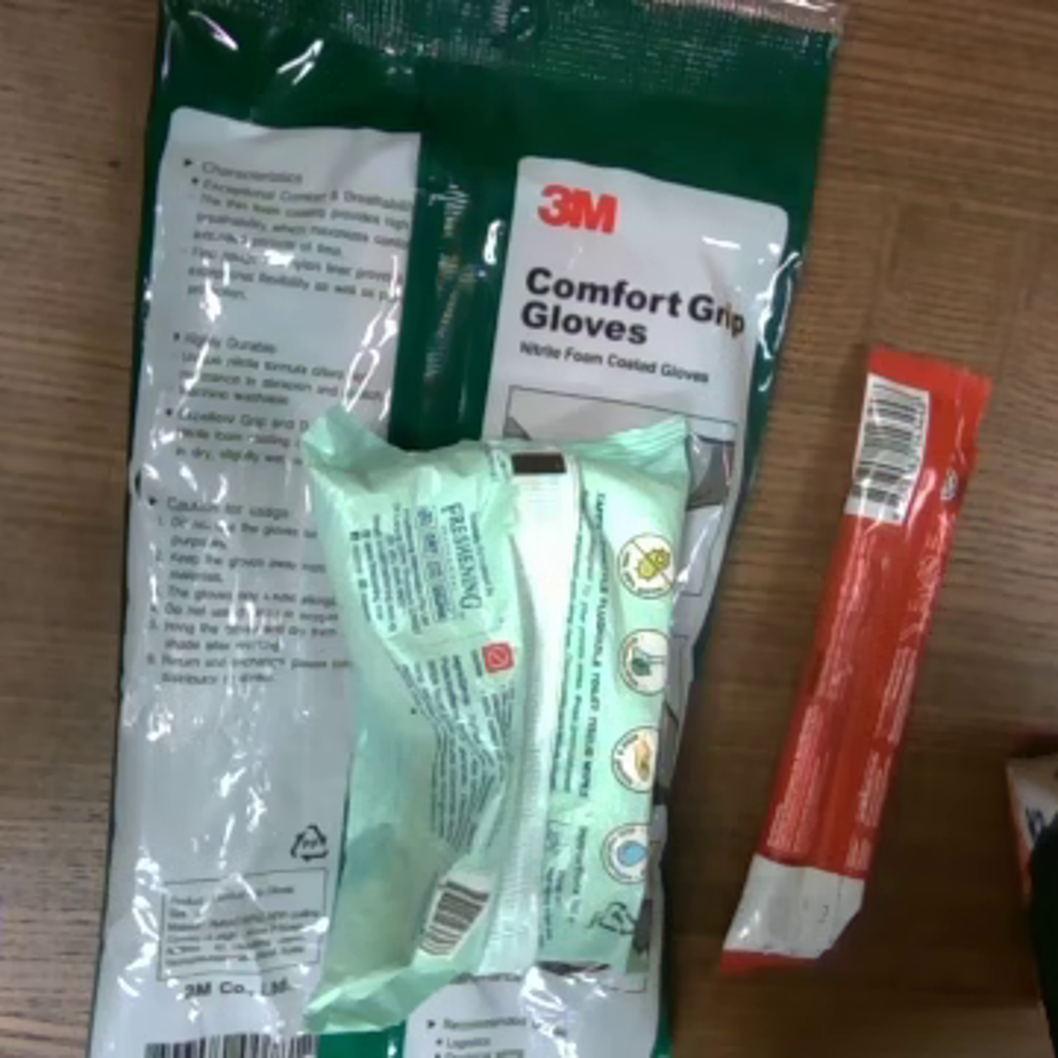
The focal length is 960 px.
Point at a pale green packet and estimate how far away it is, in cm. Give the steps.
Pixel: (495, 539)
Edge pixels: (496, 442), (496, 971)
Span in the image = 971 − 442 = 529 px
True span ≈ 10.8 cm
Depth = focal length × true span / span in the image = 960 × 10.8 / 529 = 19.6 cm
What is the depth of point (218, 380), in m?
0.190
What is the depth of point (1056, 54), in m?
0.222
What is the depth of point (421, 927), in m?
0.182
